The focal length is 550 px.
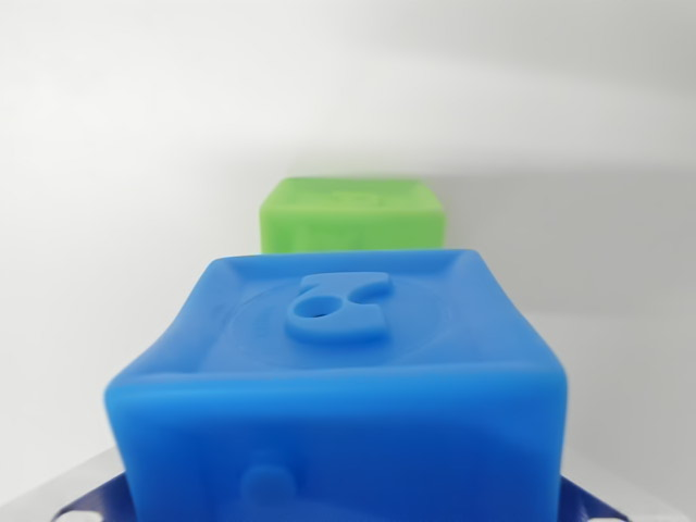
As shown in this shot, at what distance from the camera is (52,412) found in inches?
9.30

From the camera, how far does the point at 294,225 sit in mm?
161

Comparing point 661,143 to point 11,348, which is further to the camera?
point 11,348

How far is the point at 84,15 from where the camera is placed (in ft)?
0.63

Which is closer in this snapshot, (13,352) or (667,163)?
(667,163)

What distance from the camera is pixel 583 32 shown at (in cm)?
19.5

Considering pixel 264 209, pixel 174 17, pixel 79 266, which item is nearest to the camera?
pixel 264 209

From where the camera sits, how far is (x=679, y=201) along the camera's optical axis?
211 mm

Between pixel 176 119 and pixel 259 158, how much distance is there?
0.107 ft

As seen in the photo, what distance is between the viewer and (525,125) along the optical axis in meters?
0.20

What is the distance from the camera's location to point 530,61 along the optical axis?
19.7cm

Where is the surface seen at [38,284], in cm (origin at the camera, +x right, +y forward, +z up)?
(-12.6, 22.0, -0.9)

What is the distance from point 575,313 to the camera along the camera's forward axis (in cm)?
22.4

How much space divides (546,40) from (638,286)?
102 mm

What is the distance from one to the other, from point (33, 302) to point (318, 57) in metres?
0.15

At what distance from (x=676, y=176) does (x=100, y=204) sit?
21.8 cm

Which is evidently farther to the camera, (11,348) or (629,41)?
(11,348)

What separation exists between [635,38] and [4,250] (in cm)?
24.8

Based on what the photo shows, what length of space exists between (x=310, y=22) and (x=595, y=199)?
0.12 m

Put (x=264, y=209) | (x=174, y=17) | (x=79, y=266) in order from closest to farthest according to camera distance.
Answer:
(x=264, y=209), (x=174, y=17), (x=79, y=266)

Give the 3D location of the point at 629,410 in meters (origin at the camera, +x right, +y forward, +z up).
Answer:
(0.116, 0.236, -0.063)

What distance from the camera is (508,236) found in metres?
0.21

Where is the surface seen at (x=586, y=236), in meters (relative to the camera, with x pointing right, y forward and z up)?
(0.089, 0.215, 0.010)
